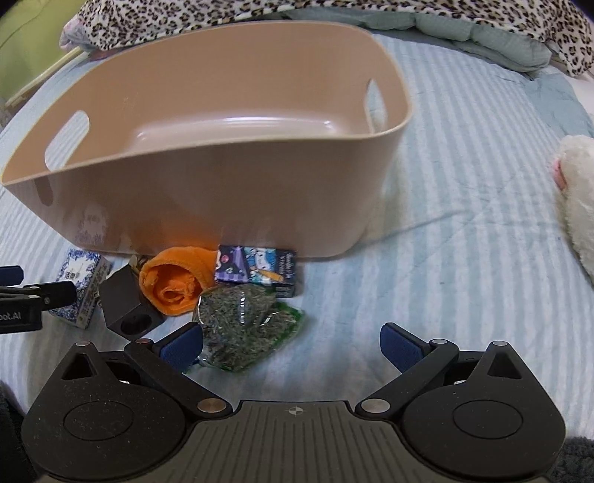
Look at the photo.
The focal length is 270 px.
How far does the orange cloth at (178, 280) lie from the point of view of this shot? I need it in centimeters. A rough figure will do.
about 17 centimeters
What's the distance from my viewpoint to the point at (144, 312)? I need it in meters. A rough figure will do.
about 0.16 meters
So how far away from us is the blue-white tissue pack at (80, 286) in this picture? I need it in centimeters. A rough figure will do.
about 17 centimeters
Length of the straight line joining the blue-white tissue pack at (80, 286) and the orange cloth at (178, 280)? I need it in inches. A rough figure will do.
about 4 inches
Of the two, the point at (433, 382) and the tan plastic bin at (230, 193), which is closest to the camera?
the point at (433, 382)
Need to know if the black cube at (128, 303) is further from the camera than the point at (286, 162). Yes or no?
yes
